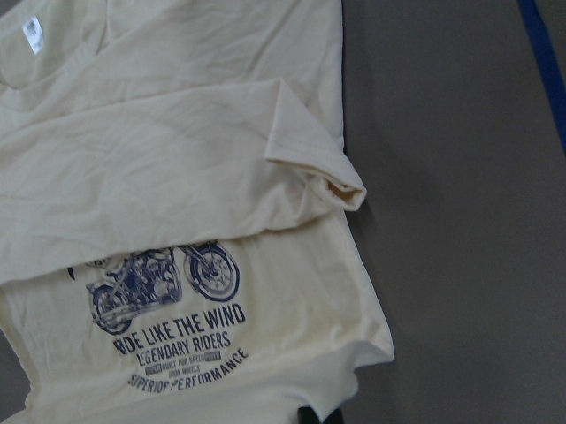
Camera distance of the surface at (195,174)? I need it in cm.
Roughly 32.1 centimetres from the viewpoint.
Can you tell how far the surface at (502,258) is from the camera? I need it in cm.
That's 26.5 centimetres.
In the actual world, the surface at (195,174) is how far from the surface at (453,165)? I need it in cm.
Looks like 18.7 centimetres.
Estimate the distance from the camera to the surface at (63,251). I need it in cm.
It's about 38.6 centimetres away.
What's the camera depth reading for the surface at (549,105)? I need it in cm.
Approximately 23.9 centimetres.
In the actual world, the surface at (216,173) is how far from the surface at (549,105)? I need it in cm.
That's roughly 22.4 centimetres.
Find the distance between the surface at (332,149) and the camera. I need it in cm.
It's 26.3 centimetres away.
